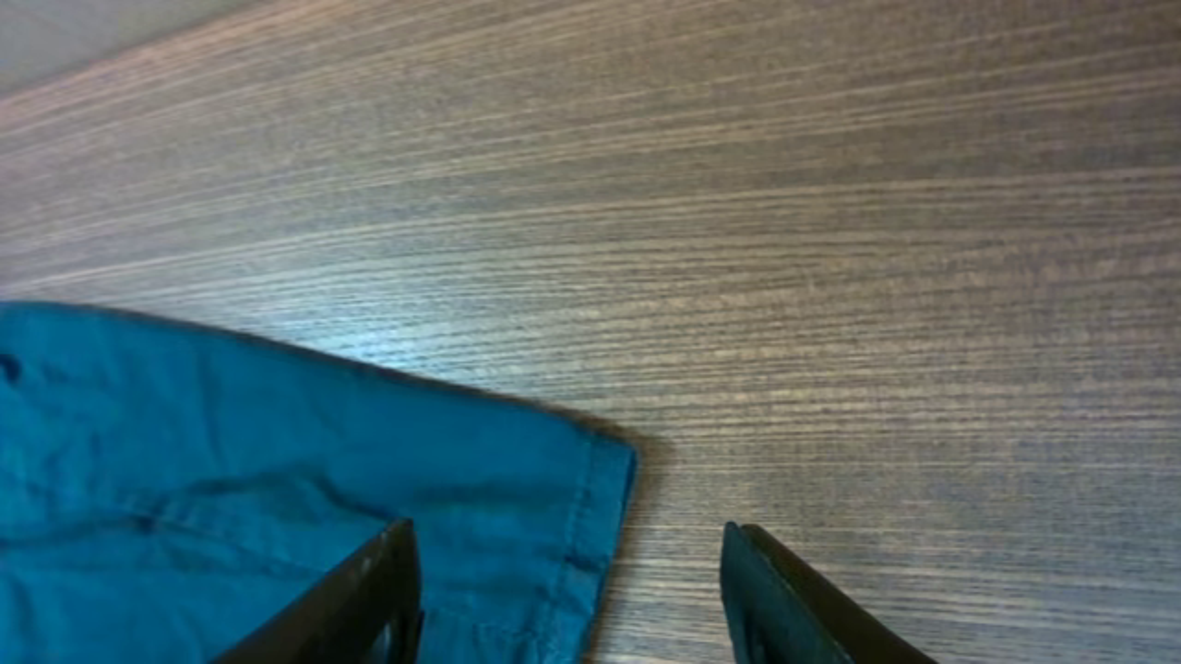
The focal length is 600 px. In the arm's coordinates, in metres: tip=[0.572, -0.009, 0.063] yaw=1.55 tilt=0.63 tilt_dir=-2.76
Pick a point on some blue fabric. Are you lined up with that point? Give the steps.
Blue fabric: pixel (214, 452)
Going straight down, the gripper lands at: (657, 496)
Offset right in the picture ~ -0.157 m
Offset up in the picture ~ 0.008 m
Picture right, in the arm's axes = (cos(yaw), sin(yaw)) = (cos(1.55), sin(1.55)) = (0.021, 1.000)
Picture up, in the arm's axes = (-sin(yaw), cos(yaw)) = (-1.000, 0.021)
Move = offset right * picture right + offset up * picture up = -0.157 * (0.021, 1.000) + 0.008 * (-1.000, 0.021) = (-0.011, -0.157) m
Goal = tip + move = (0.572, -0.009) + (-0.011, -0.157) = (0.561, -0.166) m
Length of the move = sqrt((-0.011)**2 + (-0.157)**2) = 0.157 m
Lined up (within 0.02 m)? 0.157 >= 0.02, so no
